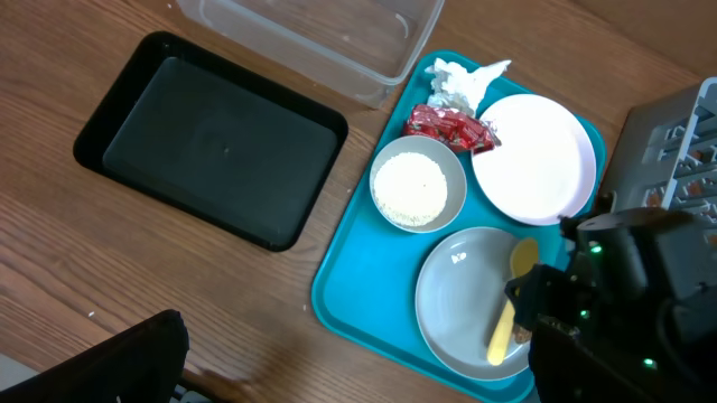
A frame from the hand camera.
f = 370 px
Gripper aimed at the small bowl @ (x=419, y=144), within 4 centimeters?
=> nope
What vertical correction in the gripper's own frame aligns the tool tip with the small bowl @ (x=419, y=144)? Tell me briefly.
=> It's 6.4 centimeters down in the gripper's frame.
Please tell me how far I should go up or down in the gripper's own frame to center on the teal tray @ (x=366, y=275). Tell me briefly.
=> It's 21.0 centimeters down.
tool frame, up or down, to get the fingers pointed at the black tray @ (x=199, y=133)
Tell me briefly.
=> Shift down.
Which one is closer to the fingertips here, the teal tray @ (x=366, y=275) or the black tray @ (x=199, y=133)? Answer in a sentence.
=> Looking at the teal tray @ (x=366, y=275) and the black tray @ (x=199, y=133), the one closer to the robot's fingers is the teal tray.
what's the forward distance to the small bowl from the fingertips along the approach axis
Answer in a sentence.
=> The axial distance from the jaws to the small bowl is 37.3 centimeters.
